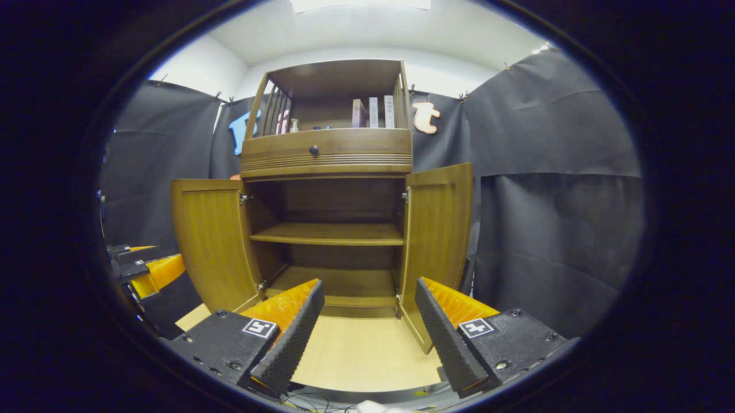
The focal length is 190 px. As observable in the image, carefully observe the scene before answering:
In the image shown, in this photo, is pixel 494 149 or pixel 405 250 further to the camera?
pixel 494 149

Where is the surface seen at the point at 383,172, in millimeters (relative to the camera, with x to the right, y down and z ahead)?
(41, -123, 507)

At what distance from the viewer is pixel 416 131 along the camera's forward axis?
1.048 m

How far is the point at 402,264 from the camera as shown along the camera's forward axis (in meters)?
0.550

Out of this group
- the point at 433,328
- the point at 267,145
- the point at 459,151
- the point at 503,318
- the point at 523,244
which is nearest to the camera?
the point at 503,318

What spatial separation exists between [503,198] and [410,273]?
2.335 ft

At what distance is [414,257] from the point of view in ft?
1.557

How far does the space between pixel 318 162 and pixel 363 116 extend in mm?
406

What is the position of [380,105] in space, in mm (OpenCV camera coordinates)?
(51, -553, 721)

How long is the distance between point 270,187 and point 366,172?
451mm

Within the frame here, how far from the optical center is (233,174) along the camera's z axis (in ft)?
2.860

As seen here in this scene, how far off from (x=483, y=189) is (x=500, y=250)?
45.6cm

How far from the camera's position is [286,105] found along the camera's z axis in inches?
30.59

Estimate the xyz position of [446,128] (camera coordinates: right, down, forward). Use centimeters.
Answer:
(53.0, -63.8, 106.2)

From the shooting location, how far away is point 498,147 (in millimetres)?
788

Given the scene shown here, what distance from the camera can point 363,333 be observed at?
0.504 meters

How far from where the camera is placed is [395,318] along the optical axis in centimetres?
59.1

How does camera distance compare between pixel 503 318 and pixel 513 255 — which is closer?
pixel 503 318

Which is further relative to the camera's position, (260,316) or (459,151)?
(459,151)

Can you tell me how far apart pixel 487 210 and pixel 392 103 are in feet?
2.862

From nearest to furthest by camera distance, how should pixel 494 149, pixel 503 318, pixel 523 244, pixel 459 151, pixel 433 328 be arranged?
pixel 503 318 < pixel 433 328 < pixel 523 244 < pixel 494 149 < pixel 459 151

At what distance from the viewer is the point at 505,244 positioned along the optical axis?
0.749 metres

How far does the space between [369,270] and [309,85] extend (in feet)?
3.703
